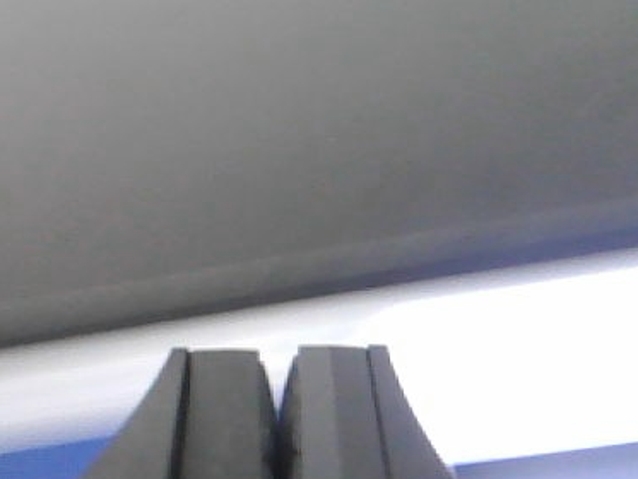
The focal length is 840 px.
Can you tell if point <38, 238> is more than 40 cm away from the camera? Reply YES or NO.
NO
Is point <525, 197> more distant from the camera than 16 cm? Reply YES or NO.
YES
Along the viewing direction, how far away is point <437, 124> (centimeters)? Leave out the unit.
32.9
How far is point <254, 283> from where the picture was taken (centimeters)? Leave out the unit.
32.6
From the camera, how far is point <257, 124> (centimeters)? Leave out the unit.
35.3
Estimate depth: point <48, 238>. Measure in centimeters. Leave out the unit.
32.2
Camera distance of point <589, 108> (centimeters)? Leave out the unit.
32.4
